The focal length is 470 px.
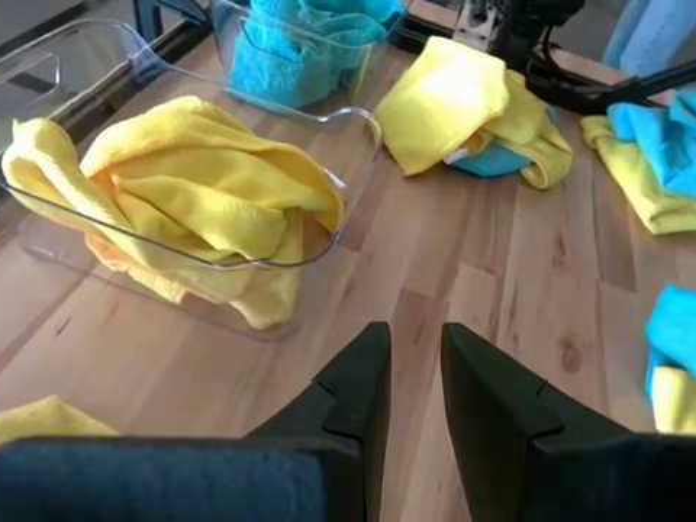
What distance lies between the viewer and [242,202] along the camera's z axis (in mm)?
321

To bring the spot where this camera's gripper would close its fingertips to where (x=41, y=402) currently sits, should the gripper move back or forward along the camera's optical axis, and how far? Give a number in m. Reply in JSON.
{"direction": "forward", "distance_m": 0.154}

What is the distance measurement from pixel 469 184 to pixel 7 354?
41.8 centimetres

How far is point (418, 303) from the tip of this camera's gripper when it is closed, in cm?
28.5

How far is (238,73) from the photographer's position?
1.639 ft

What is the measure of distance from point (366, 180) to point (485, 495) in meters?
0.41

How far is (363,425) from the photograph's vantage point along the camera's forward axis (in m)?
0.06

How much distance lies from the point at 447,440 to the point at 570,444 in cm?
28.9

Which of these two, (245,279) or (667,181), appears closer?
(245,279)

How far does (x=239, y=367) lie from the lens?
0.33 metres

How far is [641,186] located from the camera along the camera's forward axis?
0.51 meters

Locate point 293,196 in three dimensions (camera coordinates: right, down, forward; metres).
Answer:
(-0.040, -0.048, 0.354)

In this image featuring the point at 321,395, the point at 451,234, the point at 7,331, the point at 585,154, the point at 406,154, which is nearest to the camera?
the point at 321,395

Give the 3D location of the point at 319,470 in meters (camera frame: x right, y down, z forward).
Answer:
(-0.002, 0.016, 0.035)

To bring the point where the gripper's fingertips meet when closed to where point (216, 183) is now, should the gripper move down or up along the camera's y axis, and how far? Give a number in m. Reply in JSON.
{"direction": "up", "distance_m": 0.076}

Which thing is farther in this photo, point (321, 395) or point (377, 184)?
point (377, 184)

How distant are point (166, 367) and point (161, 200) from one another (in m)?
0.11

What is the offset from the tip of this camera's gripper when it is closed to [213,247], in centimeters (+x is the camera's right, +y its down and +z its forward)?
(-10.8, -2.9, 21.7)

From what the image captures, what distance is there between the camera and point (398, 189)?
0.47 meters

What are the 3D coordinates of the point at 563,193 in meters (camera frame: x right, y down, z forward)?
(0.242, -0.076, 0.513)

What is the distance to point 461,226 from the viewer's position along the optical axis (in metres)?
0.45

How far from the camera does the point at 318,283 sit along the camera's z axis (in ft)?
1.27

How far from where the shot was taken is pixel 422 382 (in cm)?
34.5

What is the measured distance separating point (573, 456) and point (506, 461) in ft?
0.06

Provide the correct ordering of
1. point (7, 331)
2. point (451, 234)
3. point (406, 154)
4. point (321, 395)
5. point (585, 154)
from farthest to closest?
point (585, 154) > point (406, 154) > point (451, 234) > point (7, 331) > point (321, 395)

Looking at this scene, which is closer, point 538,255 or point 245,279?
point 245,279

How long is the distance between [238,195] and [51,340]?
6.18 inches
